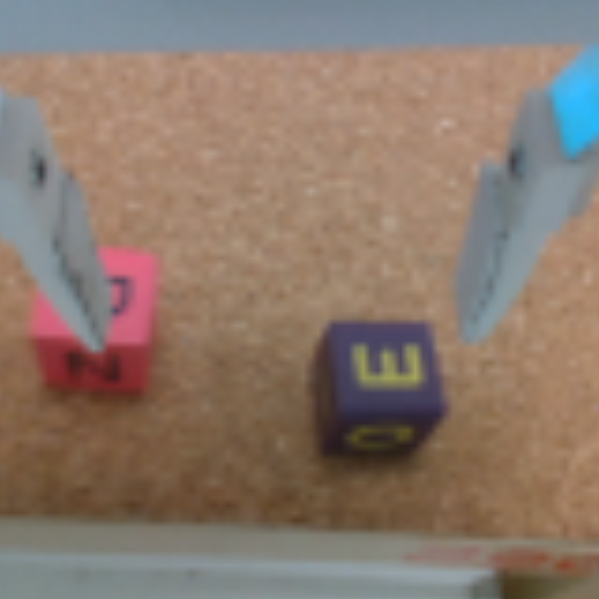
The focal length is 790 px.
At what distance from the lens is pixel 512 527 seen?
10.33 inches

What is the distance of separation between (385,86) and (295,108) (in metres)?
0.05

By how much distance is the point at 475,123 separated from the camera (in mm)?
354

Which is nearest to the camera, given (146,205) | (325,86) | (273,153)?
(146,205)

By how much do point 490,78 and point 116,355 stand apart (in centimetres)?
22.9

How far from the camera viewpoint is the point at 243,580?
13.63 inches

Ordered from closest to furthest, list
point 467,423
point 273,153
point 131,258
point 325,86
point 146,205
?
point 131,258, point 467,423, point 146,205, point 273,153, point 325,86

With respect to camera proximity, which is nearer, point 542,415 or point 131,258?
point 131,258

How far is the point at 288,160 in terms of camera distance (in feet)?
1.07

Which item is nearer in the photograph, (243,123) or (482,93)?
(243,123)

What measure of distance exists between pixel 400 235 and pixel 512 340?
0.06 meters

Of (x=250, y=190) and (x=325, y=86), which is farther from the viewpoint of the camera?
(x=325, y=86)

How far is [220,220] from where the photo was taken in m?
0.31

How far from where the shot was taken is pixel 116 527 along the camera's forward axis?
0.816 ft

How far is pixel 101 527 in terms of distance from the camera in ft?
0.82

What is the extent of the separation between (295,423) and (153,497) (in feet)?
0.17

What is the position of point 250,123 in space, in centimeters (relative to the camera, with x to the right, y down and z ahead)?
(-2.1, -7.5, 33.5)

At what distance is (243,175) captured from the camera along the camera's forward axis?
1.050 ft

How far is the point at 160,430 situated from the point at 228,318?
49 millimetres

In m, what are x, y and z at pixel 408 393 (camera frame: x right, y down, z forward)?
(0.033, 0.029, 0.242)

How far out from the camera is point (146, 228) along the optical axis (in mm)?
300

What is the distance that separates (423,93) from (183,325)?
0.16 m

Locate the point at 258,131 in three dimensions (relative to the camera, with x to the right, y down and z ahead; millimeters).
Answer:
(-17, -71, 333)
